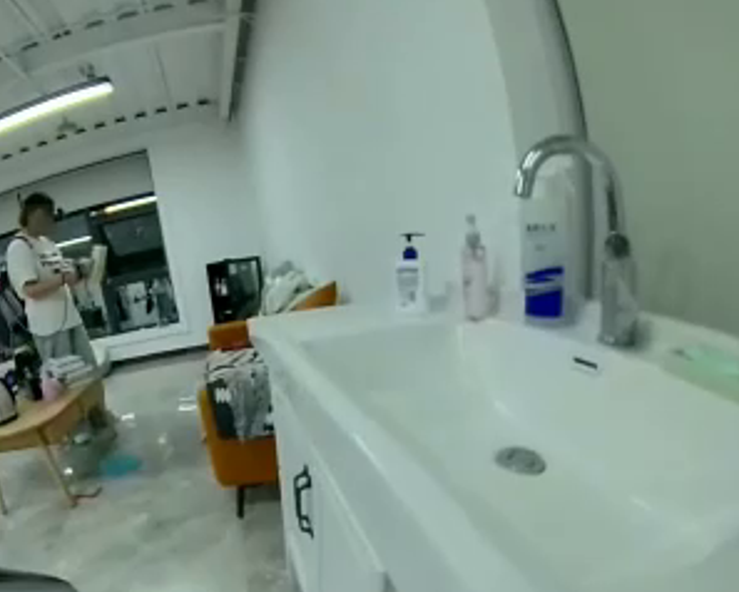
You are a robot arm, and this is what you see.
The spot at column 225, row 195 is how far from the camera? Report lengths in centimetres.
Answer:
~419.0 centimetres
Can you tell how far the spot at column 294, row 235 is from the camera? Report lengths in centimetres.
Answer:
~254.0 centimetres
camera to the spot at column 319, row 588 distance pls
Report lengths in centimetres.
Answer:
~52.0 centimetres
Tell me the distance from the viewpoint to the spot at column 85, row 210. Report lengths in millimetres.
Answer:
~3753 millimetres
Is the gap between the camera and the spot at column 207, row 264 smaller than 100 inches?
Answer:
No
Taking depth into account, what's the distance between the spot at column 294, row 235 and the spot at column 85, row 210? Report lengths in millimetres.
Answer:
~3042 millimetres
